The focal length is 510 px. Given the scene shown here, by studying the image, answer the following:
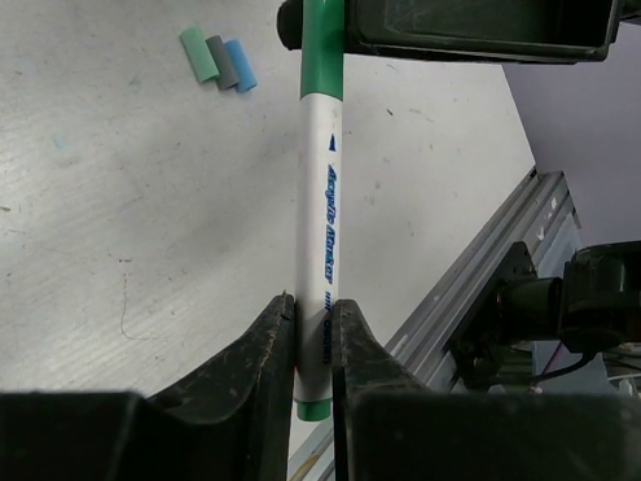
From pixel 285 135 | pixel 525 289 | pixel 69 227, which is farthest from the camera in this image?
pixel 525 289

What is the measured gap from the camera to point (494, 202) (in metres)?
0.560

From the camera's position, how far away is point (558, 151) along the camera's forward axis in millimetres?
703

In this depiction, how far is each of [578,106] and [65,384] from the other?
2.201ft

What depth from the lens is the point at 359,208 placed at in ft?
1.293

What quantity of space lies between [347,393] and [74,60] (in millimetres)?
245

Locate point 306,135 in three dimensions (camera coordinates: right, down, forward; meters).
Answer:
(-0.004, -0.029, 0.143)

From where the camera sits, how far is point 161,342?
10.40 inches

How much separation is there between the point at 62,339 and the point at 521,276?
0.476 meters

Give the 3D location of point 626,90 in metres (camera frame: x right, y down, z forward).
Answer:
(0.379, -0.186, 0.619)

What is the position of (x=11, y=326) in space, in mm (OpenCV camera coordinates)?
(-132, 37, 218)

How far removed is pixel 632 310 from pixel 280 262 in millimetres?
289

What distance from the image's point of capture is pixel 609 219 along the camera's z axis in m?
0.710

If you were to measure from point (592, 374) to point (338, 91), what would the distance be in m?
0.701

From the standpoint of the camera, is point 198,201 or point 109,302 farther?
point 198,201

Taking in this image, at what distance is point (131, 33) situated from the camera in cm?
28.0

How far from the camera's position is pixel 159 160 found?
280 millimetres

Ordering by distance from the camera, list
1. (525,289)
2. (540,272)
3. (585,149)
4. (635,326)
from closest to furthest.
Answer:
(635,326) → (525,289) → (540,272) → (585,149)

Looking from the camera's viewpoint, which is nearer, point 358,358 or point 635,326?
point 358,358

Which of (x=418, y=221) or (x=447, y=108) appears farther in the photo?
(x=447, y=108)

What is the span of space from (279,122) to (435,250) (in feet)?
0.642

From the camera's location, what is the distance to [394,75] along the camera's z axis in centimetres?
45.5

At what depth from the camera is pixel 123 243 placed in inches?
10.19
